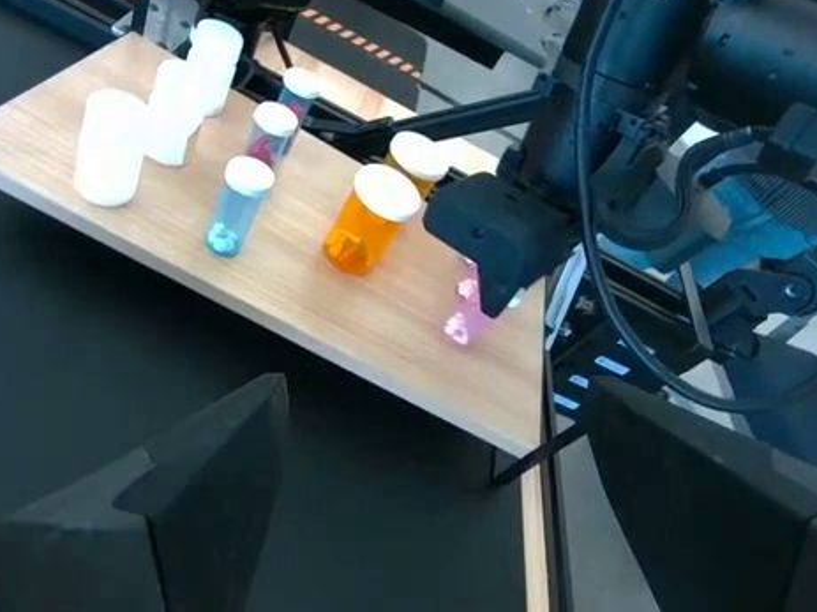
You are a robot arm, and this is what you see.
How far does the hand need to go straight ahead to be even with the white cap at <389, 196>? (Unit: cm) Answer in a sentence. The axial distance from the jaws to the white cap at <389, 196> is 26.8 cm.
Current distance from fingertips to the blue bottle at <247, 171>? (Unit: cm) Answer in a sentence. The gap from the gripper tips to the blue bottle at <247, 171> is around 24.5 cm.
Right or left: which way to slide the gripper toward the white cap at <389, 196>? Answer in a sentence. The side of the gripper that the white cap at <389, 196> is on is the left.
